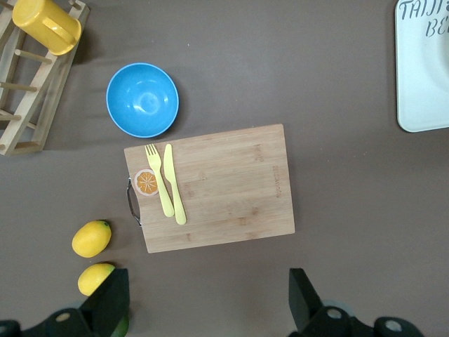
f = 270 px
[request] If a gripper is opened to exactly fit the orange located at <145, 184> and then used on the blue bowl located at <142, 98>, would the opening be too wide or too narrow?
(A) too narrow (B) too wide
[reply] A
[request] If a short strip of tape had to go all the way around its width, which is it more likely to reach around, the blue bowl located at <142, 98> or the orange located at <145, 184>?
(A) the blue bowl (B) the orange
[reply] B
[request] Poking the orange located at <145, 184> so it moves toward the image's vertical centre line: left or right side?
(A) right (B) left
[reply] B
